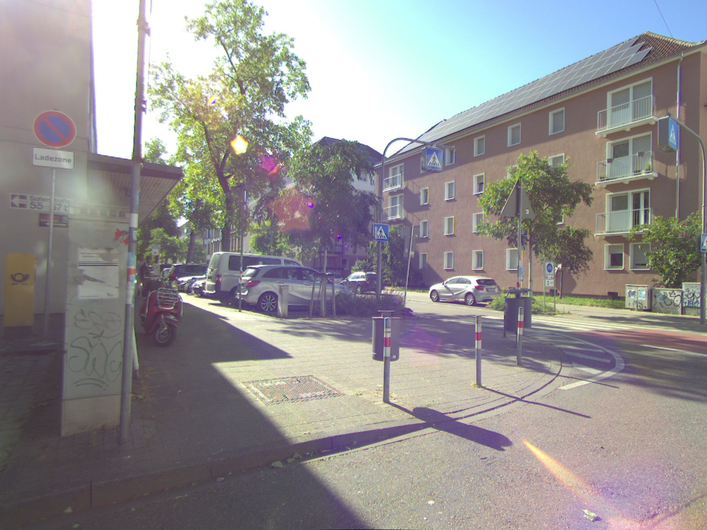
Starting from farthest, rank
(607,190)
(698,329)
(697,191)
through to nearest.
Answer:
(607,190) → (697,191) → (698,329)

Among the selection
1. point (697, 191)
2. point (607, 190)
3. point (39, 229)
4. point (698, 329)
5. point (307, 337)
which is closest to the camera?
point (307, 337)

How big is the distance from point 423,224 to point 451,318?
26106mm

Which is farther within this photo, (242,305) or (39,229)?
(242,305)

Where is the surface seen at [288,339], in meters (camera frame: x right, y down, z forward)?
(-1.21, 1.34, 8.15)

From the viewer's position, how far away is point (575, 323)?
41.1 feet

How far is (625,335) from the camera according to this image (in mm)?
10013

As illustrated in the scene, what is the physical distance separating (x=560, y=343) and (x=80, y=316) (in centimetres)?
817

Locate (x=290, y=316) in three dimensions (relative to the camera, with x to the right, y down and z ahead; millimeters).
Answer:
(-1652, 1309, 11516)

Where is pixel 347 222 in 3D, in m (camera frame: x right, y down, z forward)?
(-0.16, -1.14, 12.14)

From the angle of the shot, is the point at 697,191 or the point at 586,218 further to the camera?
the point at 586,218

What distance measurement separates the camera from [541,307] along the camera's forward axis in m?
17.7

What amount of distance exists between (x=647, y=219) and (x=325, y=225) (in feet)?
51.9

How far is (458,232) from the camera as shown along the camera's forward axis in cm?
3434

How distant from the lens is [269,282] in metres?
14.4

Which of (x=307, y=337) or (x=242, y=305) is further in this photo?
(x=242, y=305)

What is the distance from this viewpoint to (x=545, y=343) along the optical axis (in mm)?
8619

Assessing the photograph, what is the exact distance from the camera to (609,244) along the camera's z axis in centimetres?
2424

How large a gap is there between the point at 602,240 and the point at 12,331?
26102mm

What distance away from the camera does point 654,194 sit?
21936mm

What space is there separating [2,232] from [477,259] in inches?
1163

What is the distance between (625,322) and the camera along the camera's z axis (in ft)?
44.6

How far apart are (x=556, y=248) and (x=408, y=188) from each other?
1911 centimetres
